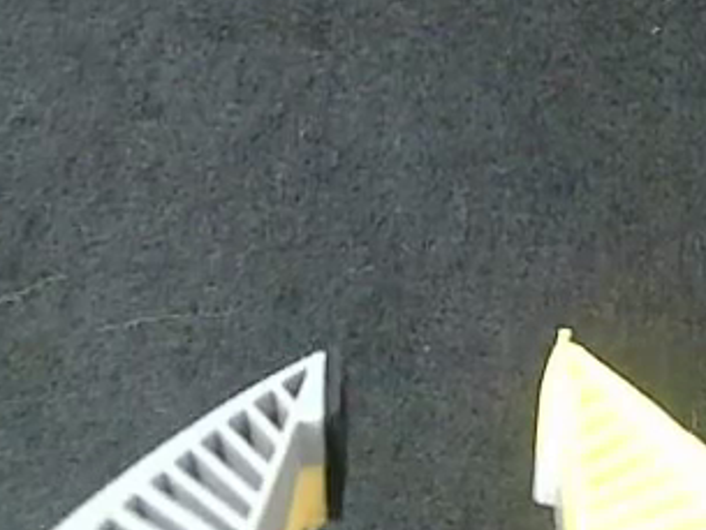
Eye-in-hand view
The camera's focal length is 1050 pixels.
Give me the depth of the spot at <697, 313>.
7.1 inches
From where this photo was taken, how far away is the spot at <596, 276>?
7.3 inches
What's the range from the camera to the spot at <649, 244>?
7.3 inches
Depth reading at the spot at <626, 177>?
7.4 inches
Which has the larger depth value, the spot at <193, 278> or the spot at <262, 473>?
the spot at <193, 278>
